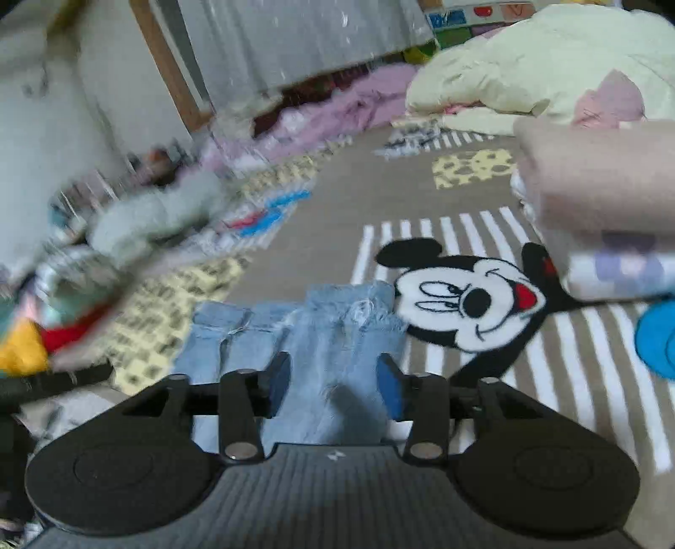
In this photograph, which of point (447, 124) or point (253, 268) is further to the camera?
point (447, 124)

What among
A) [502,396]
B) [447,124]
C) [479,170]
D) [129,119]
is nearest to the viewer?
[502,396]

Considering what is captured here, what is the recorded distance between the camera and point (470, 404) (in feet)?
0.258

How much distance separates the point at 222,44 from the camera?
45.10 inches

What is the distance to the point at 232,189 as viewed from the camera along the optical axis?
32.65 inches

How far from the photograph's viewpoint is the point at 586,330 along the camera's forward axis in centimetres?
15.8

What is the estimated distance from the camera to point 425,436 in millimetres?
61

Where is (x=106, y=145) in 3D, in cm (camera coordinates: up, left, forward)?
(100.7, 164.6, 166.9)

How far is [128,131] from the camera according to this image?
164.4 centimetres

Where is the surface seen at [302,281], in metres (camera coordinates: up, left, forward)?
(0.003, 0.034, 0.341)

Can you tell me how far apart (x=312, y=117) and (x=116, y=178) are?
1640 millimetres

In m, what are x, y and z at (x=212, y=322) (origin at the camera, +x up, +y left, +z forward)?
(-0.039, 0.126, 0.308)

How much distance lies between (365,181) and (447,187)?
0.587ft

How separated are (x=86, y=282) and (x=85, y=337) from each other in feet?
0.401

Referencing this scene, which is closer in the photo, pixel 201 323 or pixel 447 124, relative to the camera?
pixel 201 323

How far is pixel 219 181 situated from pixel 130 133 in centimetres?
155.7

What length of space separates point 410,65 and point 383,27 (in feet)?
0.706

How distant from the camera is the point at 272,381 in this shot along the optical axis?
3.79 inches

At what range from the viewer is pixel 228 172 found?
114.5 centimetres

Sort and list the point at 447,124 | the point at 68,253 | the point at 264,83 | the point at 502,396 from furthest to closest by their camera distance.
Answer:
the point at 264,83 → the point at 447,124 → the point at 68,253 → the point at 502,396

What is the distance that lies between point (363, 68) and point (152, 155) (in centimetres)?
133.0

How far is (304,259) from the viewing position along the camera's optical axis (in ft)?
1.243

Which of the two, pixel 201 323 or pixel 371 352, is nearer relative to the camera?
pixel 371 352
